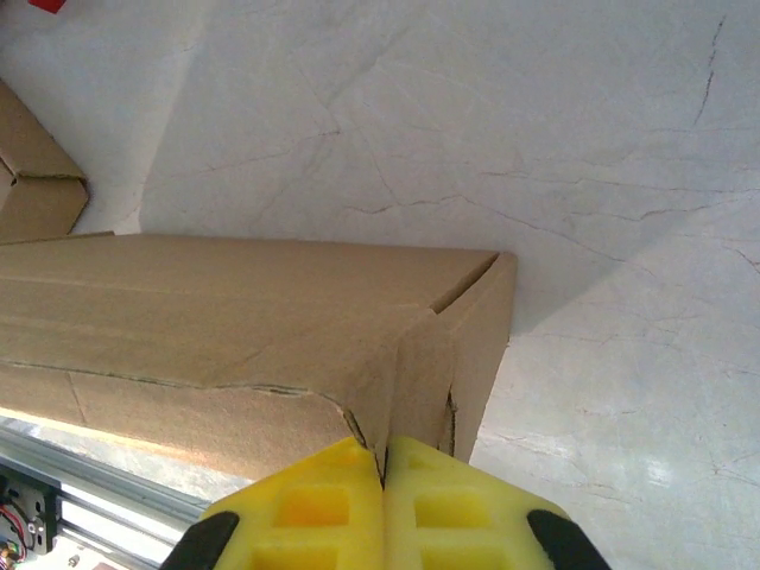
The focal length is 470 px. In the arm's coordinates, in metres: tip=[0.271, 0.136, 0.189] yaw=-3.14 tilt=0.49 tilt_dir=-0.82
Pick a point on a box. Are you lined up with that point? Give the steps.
Box: pixel (43, 195)
Spot straight below the gripper: (491, 316)
Offset right in the picture ~ -0.311 m
Offset up in the picture ~ 0.078 m
Picture right, in the arm's axes = (cos(yaw), sin(yaw)) = (cos(-3.14), sin(-3.14)) = (-1.000, -0.002)
Picture up, in the arm's axes = (-sin(yaw), cos(yaw)) = (0.002, -1.000)
Move = offset right * picture right + offset up * picture up = -0.311 * (-1.000, -0.002) + 0.078 * (0.002, -1.000) = (0.311, -0.077) m
Target = tip + move = (0.271, 0.136) + (0.311, -0.077) = (0.582, 0.059) m
Length of the move = sqrt(0.311**2 + (-0.077)**2) = 0.320 m
Lined up (within 0.02 m)? 0.320 >= 0.02, so no
